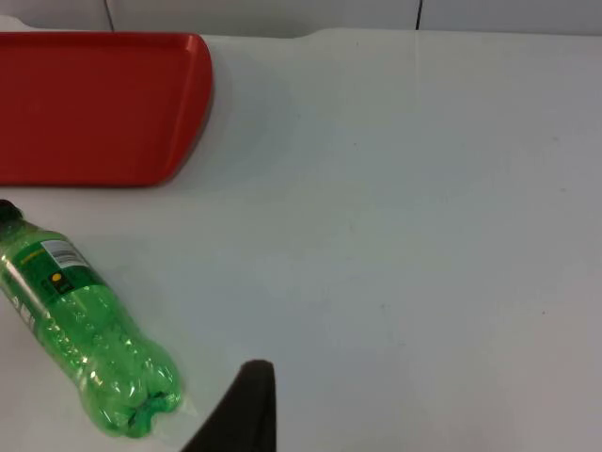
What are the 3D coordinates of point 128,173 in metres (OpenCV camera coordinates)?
(-0.166, -0.067, 0.557)

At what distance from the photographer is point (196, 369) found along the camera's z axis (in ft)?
1.399

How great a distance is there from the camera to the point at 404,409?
0.404 meters

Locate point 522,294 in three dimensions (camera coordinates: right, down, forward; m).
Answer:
(0.179, 0.042, 0.465)

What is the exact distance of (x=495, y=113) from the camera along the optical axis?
61.2 cm

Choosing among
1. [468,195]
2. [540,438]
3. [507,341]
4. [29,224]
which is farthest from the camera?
[468,195]

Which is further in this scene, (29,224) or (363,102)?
(363,102)

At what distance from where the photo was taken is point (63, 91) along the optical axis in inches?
25.29

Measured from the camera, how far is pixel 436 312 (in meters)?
0.455

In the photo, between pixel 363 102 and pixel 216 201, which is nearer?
pixel 216 201

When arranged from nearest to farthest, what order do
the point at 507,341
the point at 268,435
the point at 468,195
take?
the point at 268,435 → the point at 507,341 → the point at 468,195

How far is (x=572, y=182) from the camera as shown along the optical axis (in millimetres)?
545

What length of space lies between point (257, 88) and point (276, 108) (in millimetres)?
42

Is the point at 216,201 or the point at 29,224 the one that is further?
the point at 216,201

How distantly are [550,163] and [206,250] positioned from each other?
1.120 ft

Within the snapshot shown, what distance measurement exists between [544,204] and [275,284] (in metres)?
0.259

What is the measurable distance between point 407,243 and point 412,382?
0.132 m

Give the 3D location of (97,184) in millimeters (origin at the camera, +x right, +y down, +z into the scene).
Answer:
(-191, -55, 544)

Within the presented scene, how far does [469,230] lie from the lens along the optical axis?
50.9cm

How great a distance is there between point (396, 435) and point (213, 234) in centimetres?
23.2

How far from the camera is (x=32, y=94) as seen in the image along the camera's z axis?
25.17 inches

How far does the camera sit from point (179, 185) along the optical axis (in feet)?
1.805

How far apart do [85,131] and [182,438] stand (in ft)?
1.154
